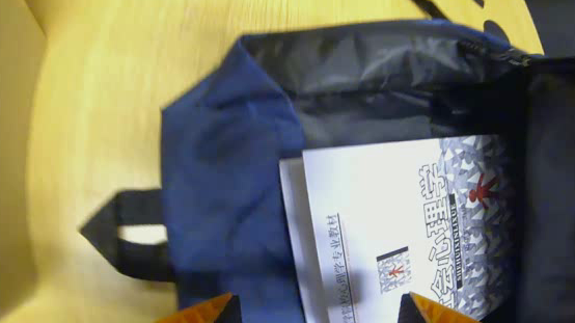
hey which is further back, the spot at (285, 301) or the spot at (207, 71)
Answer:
the spot at (207, 71)
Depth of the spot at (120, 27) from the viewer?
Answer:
roughly 20.0 cm
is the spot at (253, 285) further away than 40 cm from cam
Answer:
no
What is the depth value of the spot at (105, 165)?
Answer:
roughly 18.4 cm
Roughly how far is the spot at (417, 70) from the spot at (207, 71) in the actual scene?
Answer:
roughly 14.2 cm
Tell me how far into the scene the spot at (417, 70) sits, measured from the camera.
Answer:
roughly 20.3 cm
